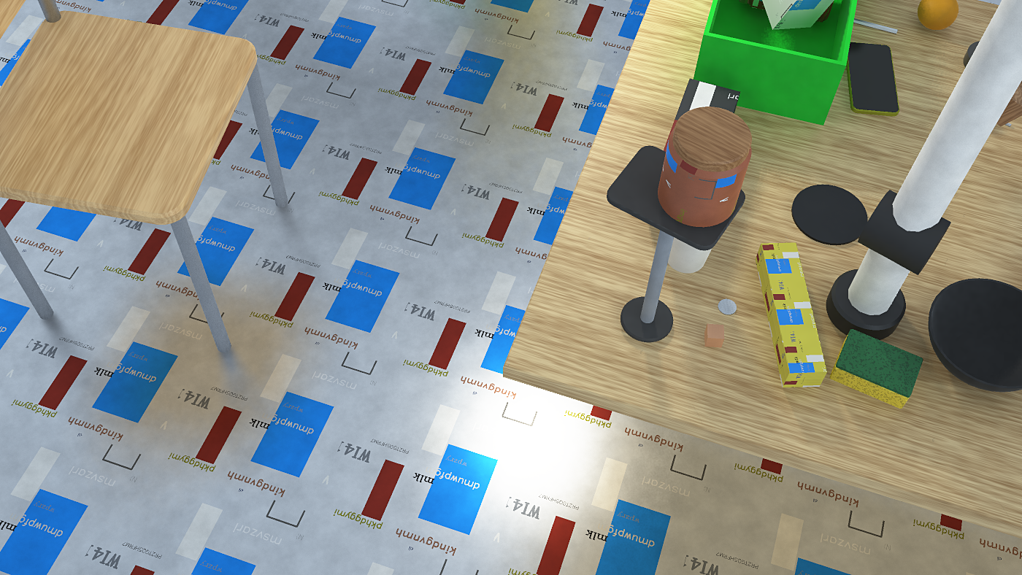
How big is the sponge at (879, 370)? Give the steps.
True size ≈ 9.5 cm
Endpoints: (838, 353), (914, 384)
Apparent size = sqrt((914 - 838)^2 + (384 - 353)^2) = 82 px
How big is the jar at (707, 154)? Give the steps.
True size ≈ 12.6 cm
Endpoints: (686, 224), (721, 108)
Apparent size = sqrt((721 - 686)^2 + (224 - 108)^2) = 121 px
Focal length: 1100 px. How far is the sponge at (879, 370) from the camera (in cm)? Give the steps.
Depth = focal length * true size / apparent size = 1100 * 9.5 / 82 = 127.4 cm
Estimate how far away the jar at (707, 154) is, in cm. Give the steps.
Depth = focal length * true size / apparent size = 1100 * 12.6 / 121 = 114.5 cm
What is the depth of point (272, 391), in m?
2.167
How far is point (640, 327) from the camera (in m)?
1.398
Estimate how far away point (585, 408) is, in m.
2.164
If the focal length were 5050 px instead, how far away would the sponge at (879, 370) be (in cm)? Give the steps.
Depth = focal length * true size / apparent size = 5050 * 9.5 / 82 = 585.1 cm
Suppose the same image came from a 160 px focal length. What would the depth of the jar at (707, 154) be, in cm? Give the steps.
Depth = focal length * true size / apparent size = 160 * 12.6 / 121 = 16.7 cm
